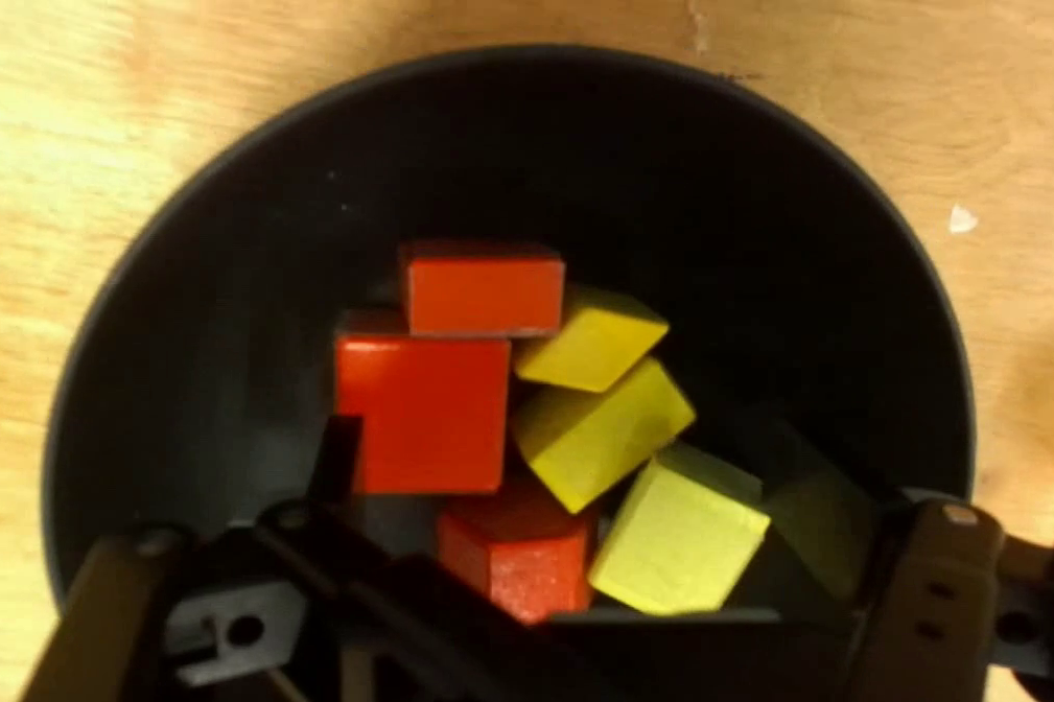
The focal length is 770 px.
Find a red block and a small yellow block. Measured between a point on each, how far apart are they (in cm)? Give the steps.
Red block: pixel (482, 285), depth ~ 15.3 cm
Small yellow block: pixel (612, 330), depth ~ 16.3 cm
Offset in the image plane ~ 2.9 cm
Depth offset = 16.3 - 15.3 = 1.0 cm
Straight-line distance = sqrt(offset in the image plane**2 + depth offset**2) = sqrt(2.9**2 + 1.0**2) = 3.1 cm
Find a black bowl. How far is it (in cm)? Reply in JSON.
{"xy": [603, 153], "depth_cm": 15.1}
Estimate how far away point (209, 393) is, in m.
0.167
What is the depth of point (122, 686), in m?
0.081
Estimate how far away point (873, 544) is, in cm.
12.7
